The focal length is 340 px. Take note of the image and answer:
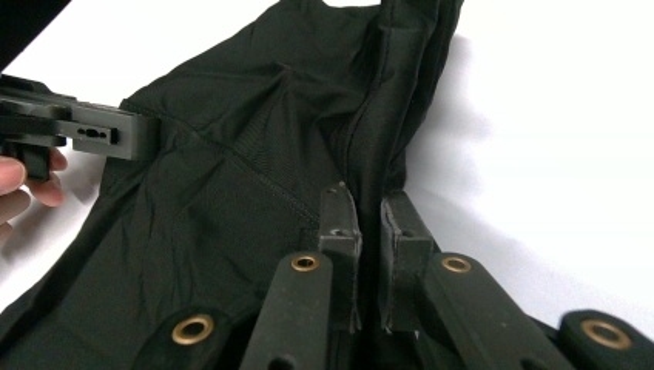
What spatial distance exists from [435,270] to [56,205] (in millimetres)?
241

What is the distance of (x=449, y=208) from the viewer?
4.77 inches

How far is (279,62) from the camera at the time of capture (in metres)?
0.19

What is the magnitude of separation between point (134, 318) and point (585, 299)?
0.18 meters

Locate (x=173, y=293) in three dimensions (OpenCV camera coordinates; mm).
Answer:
(-73, 52, 160)

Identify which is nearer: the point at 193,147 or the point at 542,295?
the point at 542,295

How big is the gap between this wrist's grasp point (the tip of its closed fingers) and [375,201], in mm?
17

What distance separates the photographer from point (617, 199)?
0.10 meters

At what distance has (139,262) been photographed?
0.17 metres

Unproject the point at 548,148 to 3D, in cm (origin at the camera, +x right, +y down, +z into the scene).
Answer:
(7.9, -1.3, 11.8)

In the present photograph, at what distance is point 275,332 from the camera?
0.170 feet

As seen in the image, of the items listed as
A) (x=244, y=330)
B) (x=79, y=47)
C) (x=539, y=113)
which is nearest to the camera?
(x=244, y=330)

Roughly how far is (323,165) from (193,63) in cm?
12.8

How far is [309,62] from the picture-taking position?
0.606ft

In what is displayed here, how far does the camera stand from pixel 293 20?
0.20 m

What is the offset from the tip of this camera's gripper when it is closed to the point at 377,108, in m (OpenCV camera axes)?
(0.008, -0.033, 0.003)

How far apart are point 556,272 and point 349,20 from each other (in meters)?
0.16

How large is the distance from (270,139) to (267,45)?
0.234 feet

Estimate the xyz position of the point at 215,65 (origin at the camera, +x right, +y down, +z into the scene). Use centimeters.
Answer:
(-6.9, -7.4, 20.8)

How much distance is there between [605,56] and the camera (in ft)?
0.42

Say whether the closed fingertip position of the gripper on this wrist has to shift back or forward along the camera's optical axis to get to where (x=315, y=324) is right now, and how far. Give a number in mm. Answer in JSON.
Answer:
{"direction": "back", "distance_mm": 60}

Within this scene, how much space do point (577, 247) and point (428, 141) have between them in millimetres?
63

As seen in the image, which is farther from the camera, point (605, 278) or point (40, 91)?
point (40, 91)

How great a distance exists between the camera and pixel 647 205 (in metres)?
0.10

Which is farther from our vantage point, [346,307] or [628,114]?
[628,114]

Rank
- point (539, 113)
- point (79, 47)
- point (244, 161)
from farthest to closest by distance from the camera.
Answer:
point (79, 47) → point (244, 161) → point (539, 113)

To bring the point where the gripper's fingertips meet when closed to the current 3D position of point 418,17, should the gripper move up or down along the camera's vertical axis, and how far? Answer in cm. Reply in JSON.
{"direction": "up", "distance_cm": 6.7}
